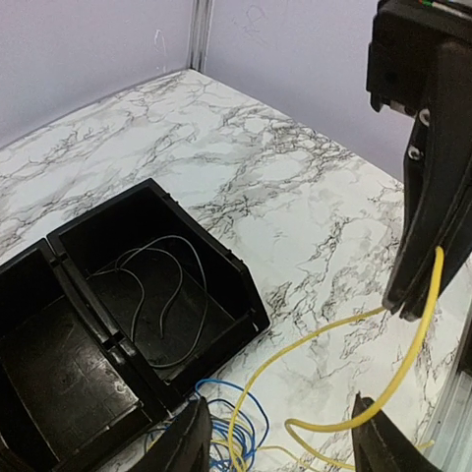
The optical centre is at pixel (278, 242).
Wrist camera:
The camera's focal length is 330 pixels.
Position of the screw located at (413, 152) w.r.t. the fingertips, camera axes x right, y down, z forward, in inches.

(2.1, -3.5, 1.1)

